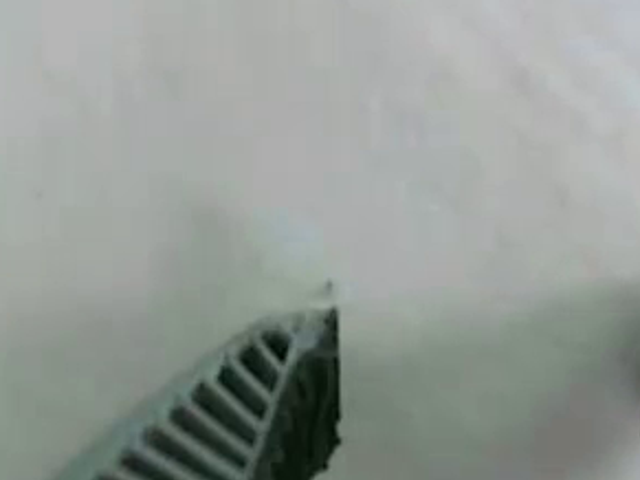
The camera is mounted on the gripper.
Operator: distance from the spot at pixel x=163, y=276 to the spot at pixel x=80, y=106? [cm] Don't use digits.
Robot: Three centimetres
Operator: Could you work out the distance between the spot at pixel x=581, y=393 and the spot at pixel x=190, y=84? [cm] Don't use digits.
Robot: Seven centimetres
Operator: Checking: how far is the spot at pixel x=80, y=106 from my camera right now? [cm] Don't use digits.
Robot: Fifteen centimetres
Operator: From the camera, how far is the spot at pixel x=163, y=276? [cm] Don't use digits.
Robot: Fifteen centimetres
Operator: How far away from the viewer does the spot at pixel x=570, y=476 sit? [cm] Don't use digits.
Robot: Fourteen centimetres
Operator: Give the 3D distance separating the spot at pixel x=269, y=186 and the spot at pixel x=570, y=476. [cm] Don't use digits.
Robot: Six centimetres
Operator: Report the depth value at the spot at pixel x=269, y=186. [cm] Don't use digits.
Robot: Fourteen centimetres
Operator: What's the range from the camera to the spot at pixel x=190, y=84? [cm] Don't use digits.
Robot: Fourteen centimetres
